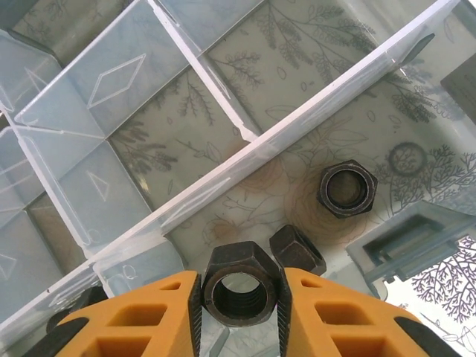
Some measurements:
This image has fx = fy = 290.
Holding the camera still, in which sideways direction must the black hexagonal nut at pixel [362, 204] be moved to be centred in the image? Left
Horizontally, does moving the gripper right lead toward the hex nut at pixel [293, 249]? Yep
